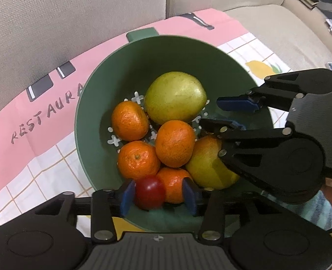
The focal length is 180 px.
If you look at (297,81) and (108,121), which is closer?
(297,81)

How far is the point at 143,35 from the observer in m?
0.168

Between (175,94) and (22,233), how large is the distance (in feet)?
0.569

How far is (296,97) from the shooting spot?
0.124 m

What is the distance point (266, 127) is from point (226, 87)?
0.228 feet

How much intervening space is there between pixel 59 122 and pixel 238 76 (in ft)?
0.748

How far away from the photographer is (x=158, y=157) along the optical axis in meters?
0.183

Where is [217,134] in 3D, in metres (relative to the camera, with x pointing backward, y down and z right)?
(-0.187, 0.000, 0.053)

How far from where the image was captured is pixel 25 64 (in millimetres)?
198

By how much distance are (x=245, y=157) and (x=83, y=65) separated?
0.249m

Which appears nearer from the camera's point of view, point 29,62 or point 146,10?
point 29,62

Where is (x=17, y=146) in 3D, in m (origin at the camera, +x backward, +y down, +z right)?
(-0.183, 0.014, -0.194)

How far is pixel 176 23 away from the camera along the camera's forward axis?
31.0 centimetres

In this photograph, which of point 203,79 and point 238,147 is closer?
point 238,147

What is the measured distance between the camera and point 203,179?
181mm

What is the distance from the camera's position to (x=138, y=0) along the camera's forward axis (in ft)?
0.844

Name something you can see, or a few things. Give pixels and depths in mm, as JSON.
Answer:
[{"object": "deep green plastic colander bowl", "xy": [118, 72], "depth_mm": 180}]

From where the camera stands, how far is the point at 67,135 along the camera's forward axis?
7.96 inches
